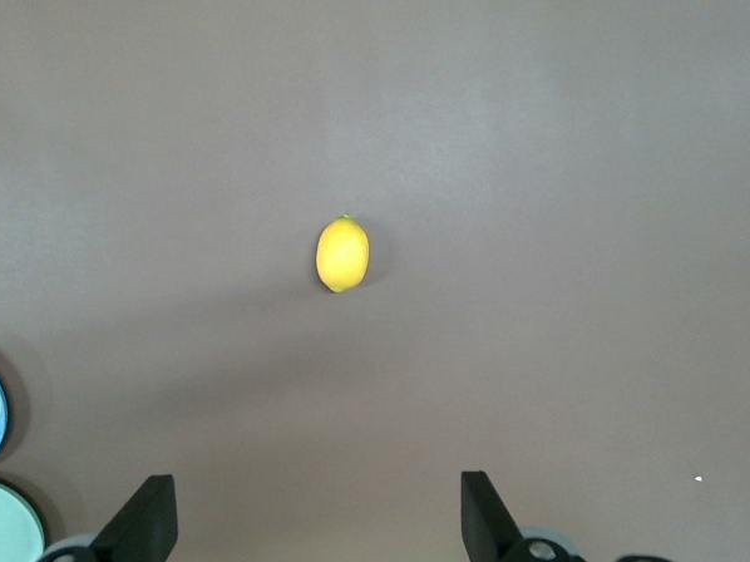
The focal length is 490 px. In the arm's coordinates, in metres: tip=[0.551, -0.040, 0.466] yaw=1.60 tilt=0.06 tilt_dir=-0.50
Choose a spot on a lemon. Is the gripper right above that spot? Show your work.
Lemon: pixel (341, 256)
Going straight down, the gripper lands at: (351, 287)
Error right in the image ≈ -0.009 m
Error up in the image ≈ 0.044 m
Image right, in the arm's axes = (cos(yaw), sin(yaw)) = (cos(1.60), sin(1.60)) = (-0.029, 1.000)
Image up, in the arm's axes = (-sin(yaw), cos(yaw)) = (-1.000, -0.029)
Move = error right * image right + error up * image up = -0.009 * (-0.029, 1.000) + 0.044 * (-1.000, -0.029) = (-0.044, -0.010) m
Target = tip + move = (0.551, -0.040) + (-0.044, -0.010) = (0.507, -0.050) m
Distance to move = sqrt((-0.044)^2 + (-0.010)^2) = 0.045 m
Lined up (within 0.02 m)? 0.045 >= 0.02, so no
